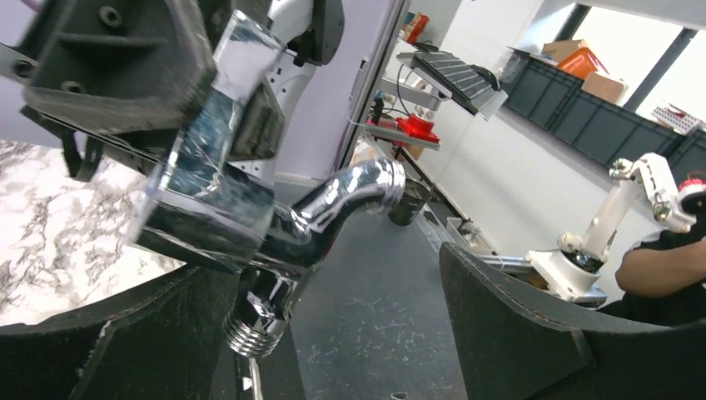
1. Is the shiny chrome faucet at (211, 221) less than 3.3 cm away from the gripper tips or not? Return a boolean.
False
